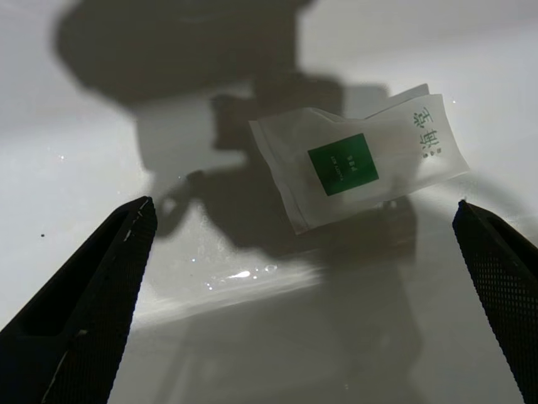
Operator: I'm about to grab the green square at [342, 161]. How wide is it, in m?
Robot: 0.027 meters
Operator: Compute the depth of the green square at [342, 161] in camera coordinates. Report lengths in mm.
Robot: 201 millimeters
